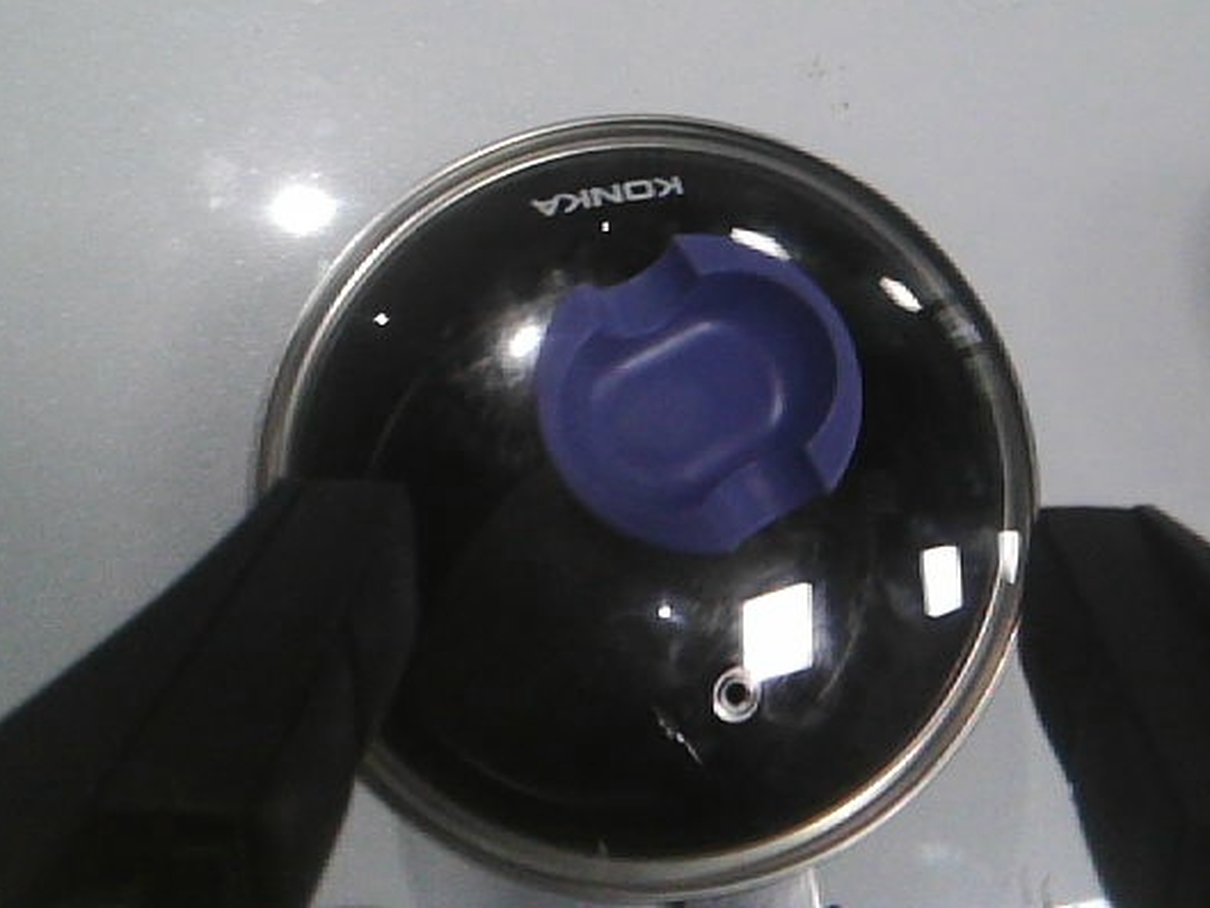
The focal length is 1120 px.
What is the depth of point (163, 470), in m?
0.319
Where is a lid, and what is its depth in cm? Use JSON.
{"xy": [691, 405], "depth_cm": 21.1}
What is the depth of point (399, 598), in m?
0.102
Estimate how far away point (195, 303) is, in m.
0.337
